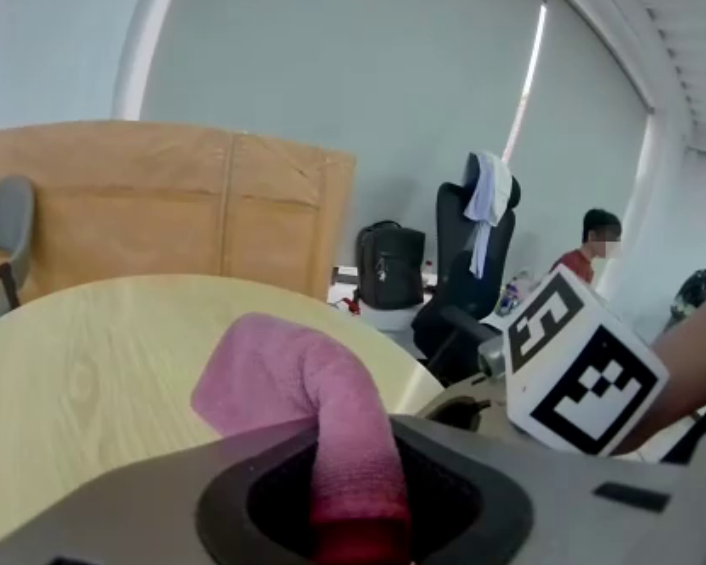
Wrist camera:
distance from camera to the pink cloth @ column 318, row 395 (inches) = 3.8
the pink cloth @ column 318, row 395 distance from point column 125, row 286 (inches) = 16.4
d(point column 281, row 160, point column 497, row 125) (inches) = 48.0
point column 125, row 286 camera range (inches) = 12.8
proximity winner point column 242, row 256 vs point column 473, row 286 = point column 242, row 256
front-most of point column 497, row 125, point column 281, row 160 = point column 281, row 160
